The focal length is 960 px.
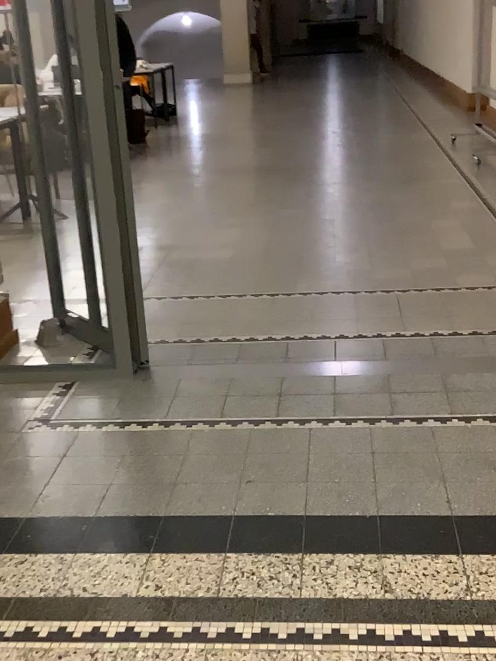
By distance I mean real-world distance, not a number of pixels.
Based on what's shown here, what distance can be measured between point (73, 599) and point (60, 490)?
0.60 m

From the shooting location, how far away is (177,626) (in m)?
2.21

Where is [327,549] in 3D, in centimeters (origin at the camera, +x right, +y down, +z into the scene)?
(21, 57, 249)

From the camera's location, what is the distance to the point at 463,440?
3.09m

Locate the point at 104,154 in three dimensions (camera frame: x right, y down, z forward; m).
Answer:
(-0.54, -0.66, 3.64)

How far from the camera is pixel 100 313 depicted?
4044mm

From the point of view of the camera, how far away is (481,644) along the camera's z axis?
2088 mm

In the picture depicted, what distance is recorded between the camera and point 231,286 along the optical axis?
15.9 ft

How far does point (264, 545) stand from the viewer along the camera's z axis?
2.53 m

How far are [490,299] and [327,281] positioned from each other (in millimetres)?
817

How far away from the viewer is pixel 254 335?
419 cm

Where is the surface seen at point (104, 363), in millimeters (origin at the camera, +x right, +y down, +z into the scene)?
(-578, 133, 3892)

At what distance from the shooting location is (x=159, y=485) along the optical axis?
9.46 ft

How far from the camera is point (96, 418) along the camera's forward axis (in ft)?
11.2
